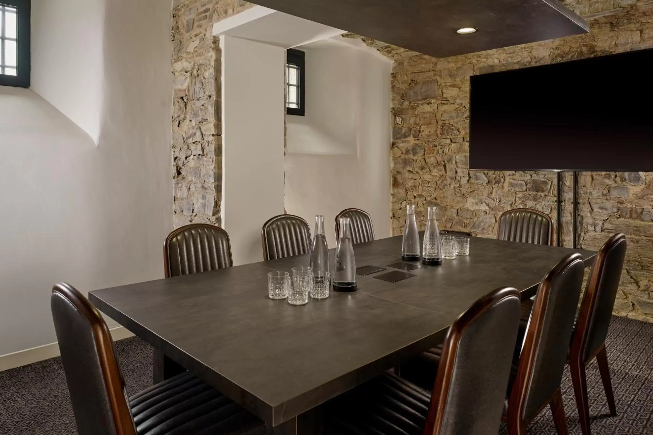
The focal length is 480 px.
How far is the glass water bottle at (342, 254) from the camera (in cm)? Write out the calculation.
Opposite edges: (344, 217), (344, 291)
Actual size ≈ 28.3 cm
Apparent size = 291 − 217 = 74 px
Distance = focal length × actual size / apparent size = 480 × 28.3 / 74 = 183.6 cm
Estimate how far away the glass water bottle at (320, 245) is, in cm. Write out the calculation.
Opposite edges: (316, 215), (320, 272)
Actual size ≈ 22.1 cm
Apparent size = √((320 − 316)² + (272 − 215)²) = 57 px
Distance = focal length × actual size / apparent size = 480 × 22.1 / 57 = 186.1 cm
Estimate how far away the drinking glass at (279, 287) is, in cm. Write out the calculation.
Opposite edges: (277, 270), (277, 299)
Actual size ≈ 10.5 cm
Apparent size = 299 − 270 = 29 px
Distance = focal length × actual size / apparent size = 480 × 10.5 / 29 = 173.8 cm
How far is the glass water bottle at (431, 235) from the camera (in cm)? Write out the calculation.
Opposite edges: (431, 206), (431, 265)
Actual size ≈ 28.5 cm
Apparent size = 265 − 206 = 59 px
Distance = focal length × actual size / apparent size = 480 × 28.5 / 59 = 231.9 cm
